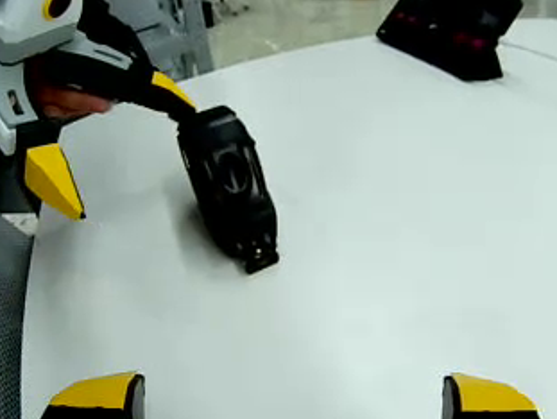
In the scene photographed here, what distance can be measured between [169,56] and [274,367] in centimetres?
109.0

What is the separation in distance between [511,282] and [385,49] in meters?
0.47

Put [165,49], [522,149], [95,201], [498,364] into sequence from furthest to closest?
1. [165,49]
2. [95,201]
3. [522,149]
4. [498,364]

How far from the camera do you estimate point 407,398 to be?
0.17m

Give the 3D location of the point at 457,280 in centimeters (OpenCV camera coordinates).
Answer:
(11.3, 4.6, 21.8)

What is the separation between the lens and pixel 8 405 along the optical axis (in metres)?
0.20

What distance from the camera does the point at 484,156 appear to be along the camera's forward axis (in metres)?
0.31

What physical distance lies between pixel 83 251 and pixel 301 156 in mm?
220

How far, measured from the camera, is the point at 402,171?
0.31 metres

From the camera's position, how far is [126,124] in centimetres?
47.6

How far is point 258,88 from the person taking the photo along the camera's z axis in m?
0.50

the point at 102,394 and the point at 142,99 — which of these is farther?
the point at 142,99

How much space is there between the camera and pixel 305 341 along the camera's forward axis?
20.9 cm

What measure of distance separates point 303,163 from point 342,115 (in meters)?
0.10

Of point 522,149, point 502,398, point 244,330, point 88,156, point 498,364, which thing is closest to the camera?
point 502,398

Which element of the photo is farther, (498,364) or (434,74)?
(434,74)

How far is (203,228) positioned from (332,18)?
130.66 inches

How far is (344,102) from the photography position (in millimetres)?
430

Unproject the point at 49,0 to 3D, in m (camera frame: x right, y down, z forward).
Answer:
(-0.152, -0.133, 0.187)

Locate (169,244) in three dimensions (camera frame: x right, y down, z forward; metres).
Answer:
(-0.087, 0.028, 0.293)

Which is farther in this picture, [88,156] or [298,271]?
[88,156]

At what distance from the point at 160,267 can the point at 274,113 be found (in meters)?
0.24

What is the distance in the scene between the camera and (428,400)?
16.7 cm
